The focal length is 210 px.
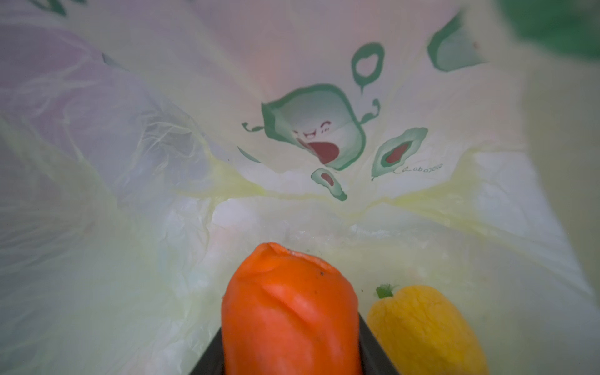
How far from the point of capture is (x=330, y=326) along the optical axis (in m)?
0.064

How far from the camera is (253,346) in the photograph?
0.200 feet

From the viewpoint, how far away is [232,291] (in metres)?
0.073

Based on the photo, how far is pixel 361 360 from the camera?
0.067 meters

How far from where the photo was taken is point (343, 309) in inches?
2.78

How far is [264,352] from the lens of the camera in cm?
6.0

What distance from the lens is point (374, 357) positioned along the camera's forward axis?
0.206 ft
